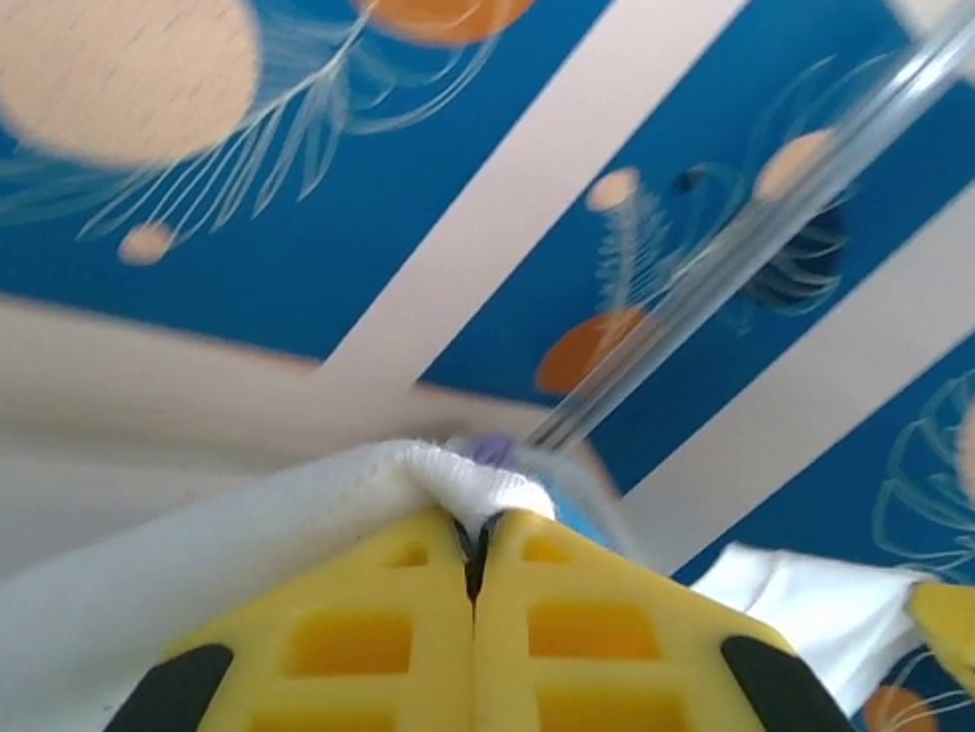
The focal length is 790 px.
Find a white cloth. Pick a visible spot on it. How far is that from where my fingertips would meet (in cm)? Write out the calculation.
Where the fingertips would meet: at (478, 556), depth ≈ 9.4 cm
White cloth: at (838, 613), depth ≈ 35.2 cm
Ahead = object depth − fingertip depth = 35.2 − 9.4 = 25.8 cm
Right of the fingertips ≈ 16.7 cm
Down from the fingertips ≈ 12.3 cm
Distance = √(ahead² + right² + down²) = √(25.8² + 16.7² + 12.3²) = 33.1 cm
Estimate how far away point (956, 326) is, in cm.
77.2
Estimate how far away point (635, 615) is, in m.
0.07
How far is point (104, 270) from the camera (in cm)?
62.0
